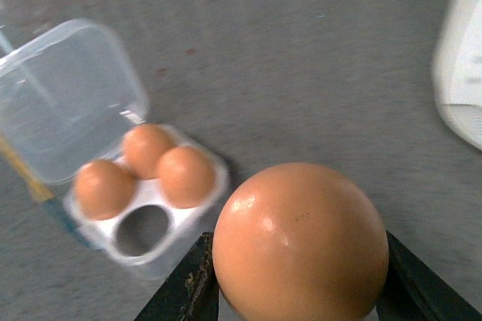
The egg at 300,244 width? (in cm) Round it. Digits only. 4
